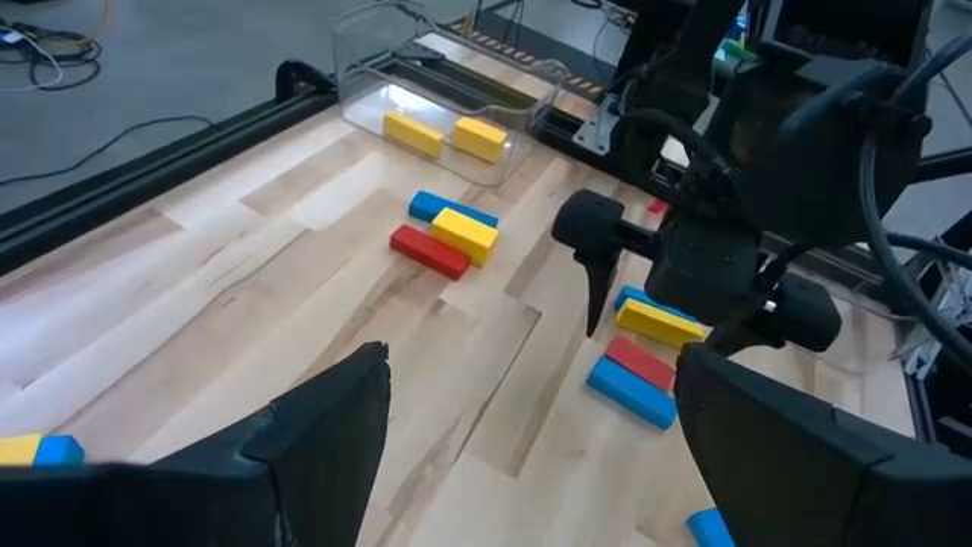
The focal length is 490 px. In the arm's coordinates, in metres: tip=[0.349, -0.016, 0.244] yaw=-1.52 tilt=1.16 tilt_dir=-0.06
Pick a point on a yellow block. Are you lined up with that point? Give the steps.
Yellow block: pixel (460, 233)
Where the gripper would land if it went straight down: below the image
Offset right in the image ≈ 0.015 m
Offset up in the image ≈ 0.301 m
Image right, in the arm's axes = (cos(yaw), sin(yaw)) = (cos(-1.52), sin(-1.52)) = (0.051, -0.999)
Image up, in the arm's axes = (-sin(yaw), cos(yaw)) = (0.999, 0.051)
Move = offset right × image right + offset up × image up = 0.015 × (0.051, -0.999) + 0.301 × (0.999, 0.051) = (0.301, 0.000) m
Goal = tip + move = (0.349, -0.016) + (0.301, 0.000) = (0.650, -0.016) m
Length of the move = √(0.301² + 0.000²) = 0.301 m
Lined up (within 0.02 m)? 0.301 ≥ 0.02, so no
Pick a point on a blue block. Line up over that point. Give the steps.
Blue block: pixel (612, 380)
Where the gripper would land if it went straight down: below the image
Offset right in the image ≈ 0.154 m
Offset up in the image ≈ 0.168 m
Image right, in the arm's axes = (cos(yaw), sin(yaw)) = (cos(-1.52), sin(-1.52)) = (0.051, -0.999)
Image up, in the arm's axes = (-sin(yaw), cos(yaw)) = (0.999, 0.051)
Move = offset right × image right + offset up × image up = 0.154 × (0.051, -0.999) + 0.168 × (0.999, 0.051) = (0.176, -0.145) m
Goal = tip + move = (0.349, -0.016) + (0.176, -0.145) = (0.525, -0.161) m
Length of the move = √(0.176² + (-0.145)²) = 0.228 m
Already lined up (within 0.02 m)? 0.228 ≥ 0.02, so no
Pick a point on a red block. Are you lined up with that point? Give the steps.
Red block: pixel (413, 243)
Where the gripper would land if it went straight down: below the image
Offset right in the image ≈ -0.026 m
Offset up in the image ≈ 0.292 m
Image right, in the arm's axes = (cos(yaw), sin(yaw)) = (cos(-1.52), sin(-1.52)) = (0.051, -0.999)
Image up, in the arm's axes = (-sin(yaw), cos(yaw)) = (0.999, 0.051)
Move = offset right × image right + offset up × image up = -0.026 × (0.051, -0.999) + 0.292 × (0.999, 0.051) = (0.290, 0.041) m
Goal = tip + move = (0.349, -0.016) + (0.290, 0.041) = (0.639, 0.025) m
Length of the move = √(0.290² + 0.041²) = 0.293 m
Lined up (within 0.02 m)? 0.293 ≥ 0.02, so no
